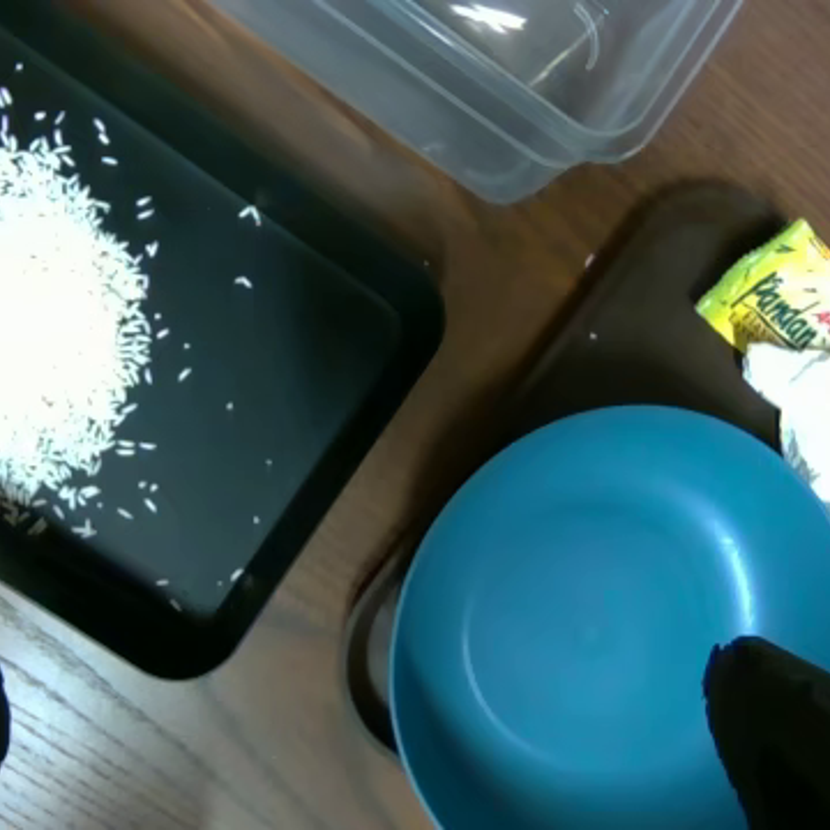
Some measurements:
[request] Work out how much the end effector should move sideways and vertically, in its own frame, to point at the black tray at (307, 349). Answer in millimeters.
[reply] The in-plane displacement from the gripper axis to the black tray at (307, 349) amounts to 19 mm to the left and 45 mm down.
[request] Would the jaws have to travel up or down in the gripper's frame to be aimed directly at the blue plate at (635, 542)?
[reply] For pointing at the blue plate at (635, 542), the required vertical shift in gripper coordinates is down.
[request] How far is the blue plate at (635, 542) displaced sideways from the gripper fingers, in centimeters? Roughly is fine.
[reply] Seen from the wrist camera, the blue plate at (635, 542) is offset from the fingertips by 13 cm to the right.
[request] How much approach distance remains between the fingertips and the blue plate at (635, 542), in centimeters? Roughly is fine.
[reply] The approach depth from the fingertips to the blue plate at (635, 542) is about 21 cm.
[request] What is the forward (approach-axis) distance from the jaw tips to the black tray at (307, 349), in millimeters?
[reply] In the gripper's forward direction, the gap from the tips to the black tray at (307, 349) measures 234 mm.
